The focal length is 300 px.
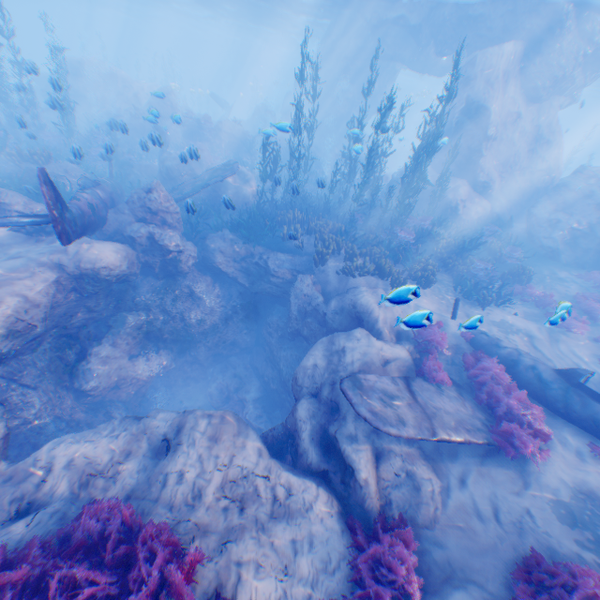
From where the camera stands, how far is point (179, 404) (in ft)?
51.4

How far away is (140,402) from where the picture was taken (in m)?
12.0

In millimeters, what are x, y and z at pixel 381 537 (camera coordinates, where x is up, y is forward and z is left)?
(-4205, 5309, -1435)

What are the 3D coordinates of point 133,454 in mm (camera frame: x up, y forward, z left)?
(-3436, 6684, 3707)

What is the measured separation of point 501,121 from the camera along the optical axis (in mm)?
18750

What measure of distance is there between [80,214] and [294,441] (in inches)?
352

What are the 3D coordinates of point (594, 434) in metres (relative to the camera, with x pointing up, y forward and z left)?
(-3.34, 7.46, -7.33)

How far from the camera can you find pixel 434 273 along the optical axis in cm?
1316

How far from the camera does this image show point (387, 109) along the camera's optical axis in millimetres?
12328

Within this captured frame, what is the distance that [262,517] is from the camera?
5.72 metres

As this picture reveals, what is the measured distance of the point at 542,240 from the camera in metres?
16.9

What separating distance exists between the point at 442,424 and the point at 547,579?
266cm

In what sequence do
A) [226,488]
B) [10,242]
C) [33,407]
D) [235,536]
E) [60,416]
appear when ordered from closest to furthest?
1. [235,536]
2. [226,488]
3. [33,407]
4. [60,416]
5. [10,242]

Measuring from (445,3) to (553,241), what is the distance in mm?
17399

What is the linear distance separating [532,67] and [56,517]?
2884 centimetres

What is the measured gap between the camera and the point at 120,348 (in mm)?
10719

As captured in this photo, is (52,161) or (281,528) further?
(52,161)

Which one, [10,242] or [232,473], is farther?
[10,242]

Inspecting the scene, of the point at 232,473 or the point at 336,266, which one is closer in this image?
the point at 232,473

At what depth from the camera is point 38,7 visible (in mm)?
71062

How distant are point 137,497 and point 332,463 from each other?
411 cm

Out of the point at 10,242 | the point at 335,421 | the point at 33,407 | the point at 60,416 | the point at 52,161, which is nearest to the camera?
the point at 335,421

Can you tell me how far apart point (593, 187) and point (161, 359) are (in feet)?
82.8
